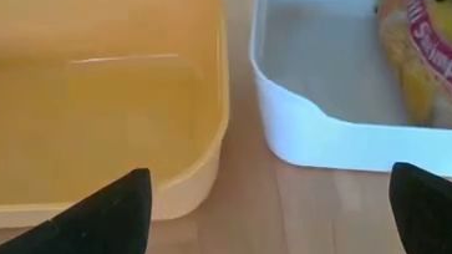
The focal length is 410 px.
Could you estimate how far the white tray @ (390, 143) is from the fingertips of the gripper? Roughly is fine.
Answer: About 11 cm from the white tray @ (390, 143).
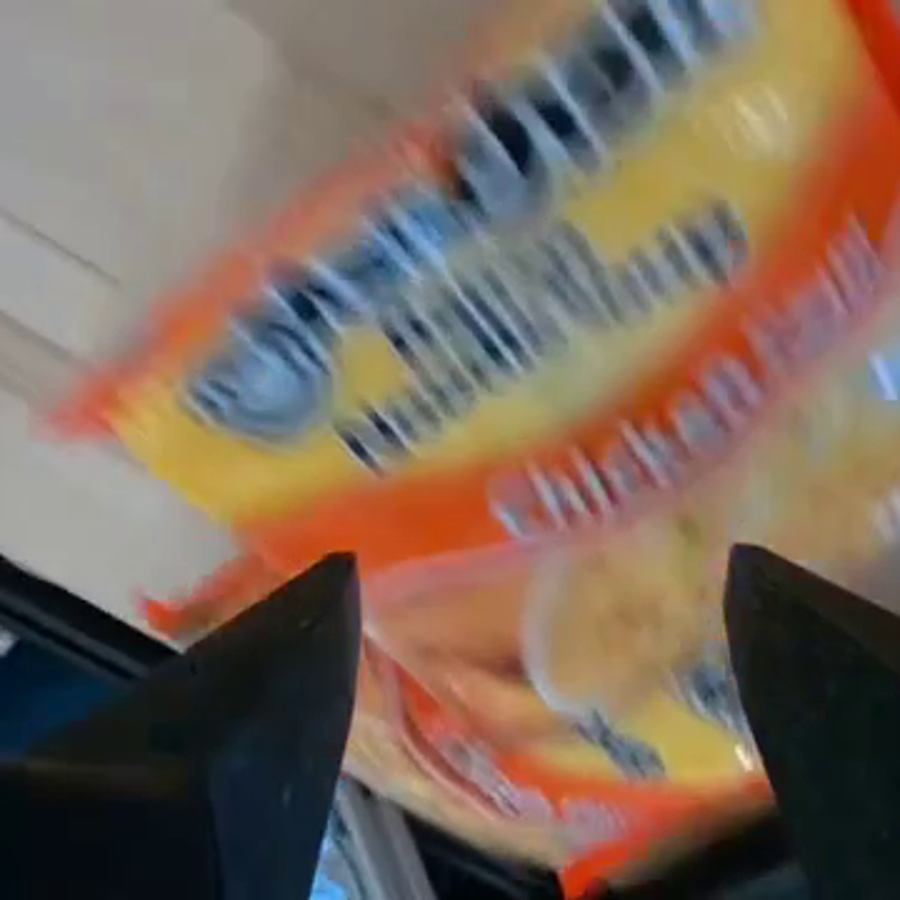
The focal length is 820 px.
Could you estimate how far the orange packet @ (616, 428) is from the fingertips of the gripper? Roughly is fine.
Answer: About 3 cm from the orange packet @ (616, 428).
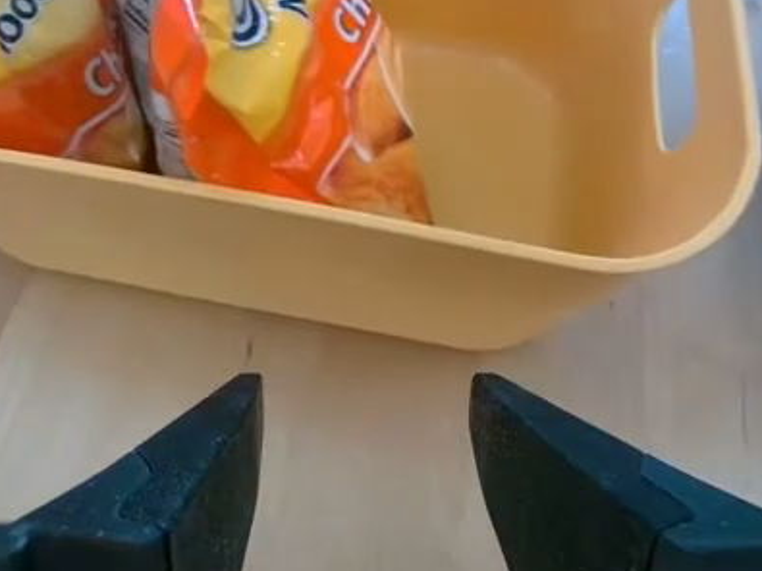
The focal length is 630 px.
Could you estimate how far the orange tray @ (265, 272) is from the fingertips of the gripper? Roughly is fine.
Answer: About 5 cm from the orange tray @ (265, 272).
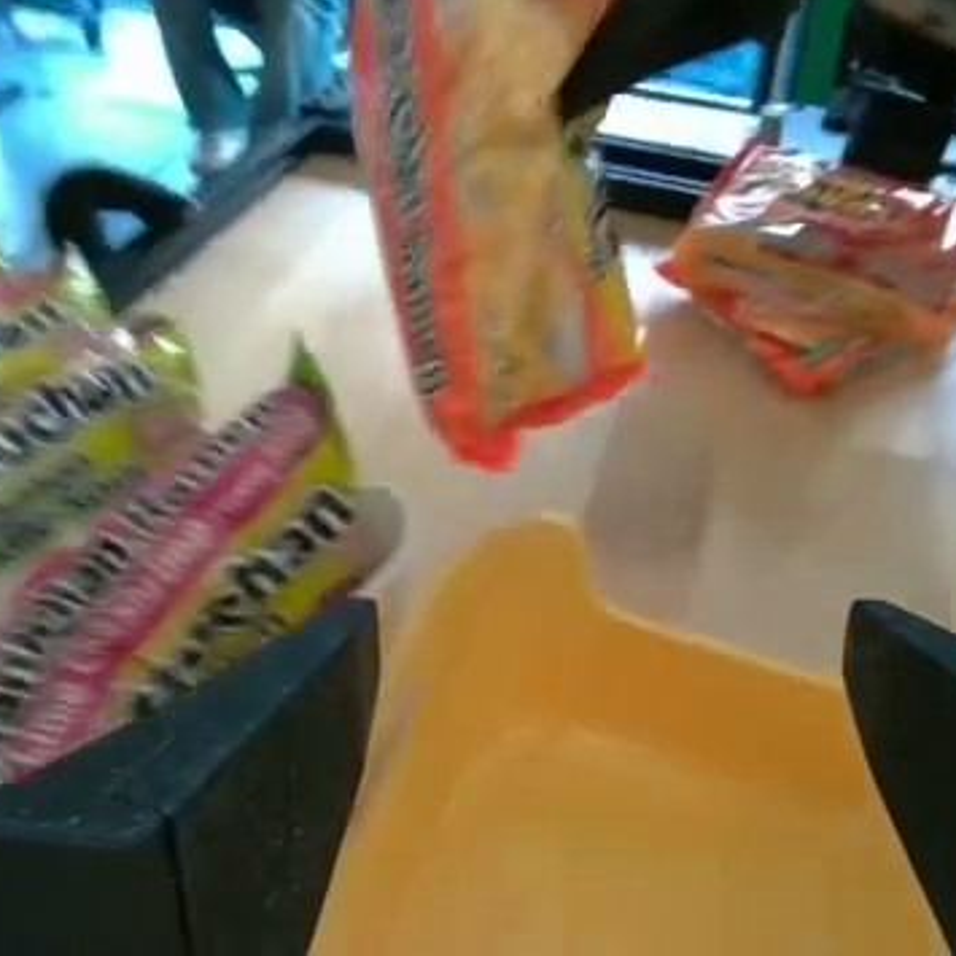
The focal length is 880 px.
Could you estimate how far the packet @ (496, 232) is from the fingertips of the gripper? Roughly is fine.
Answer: About 15 cm from the packet @ (496, 232).
